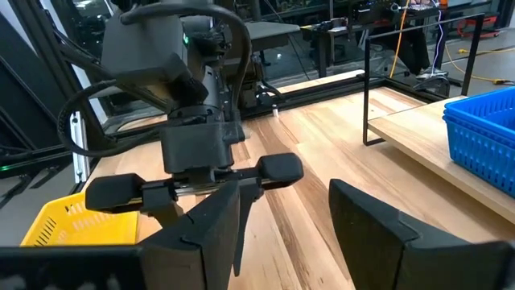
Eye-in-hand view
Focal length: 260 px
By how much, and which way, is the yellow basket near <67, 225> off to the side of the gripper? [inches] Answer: 11.4 inches to the left.
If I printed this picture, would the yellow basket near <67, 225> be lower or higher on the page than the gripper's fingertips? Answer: Lower.
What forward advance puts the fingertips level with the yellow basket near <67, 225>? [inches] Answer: 8.2 inches.
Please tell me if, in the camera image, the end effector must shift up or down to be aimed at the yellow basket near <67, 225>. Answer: Down.
